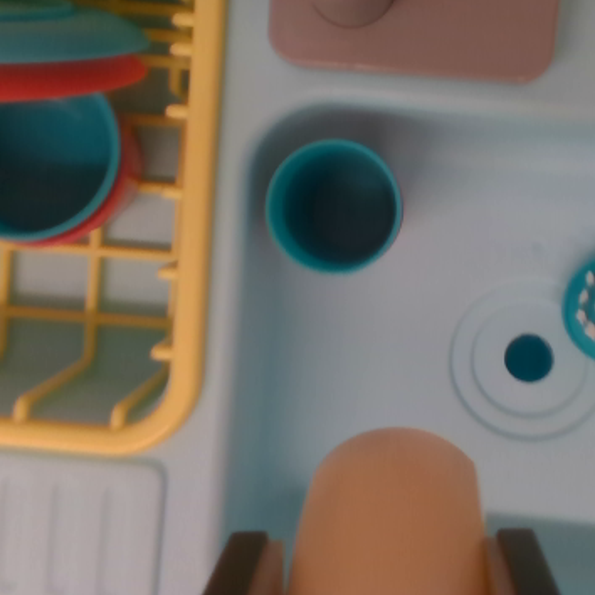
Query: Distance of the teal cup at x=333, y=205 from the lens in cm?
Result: 36.6 cm.
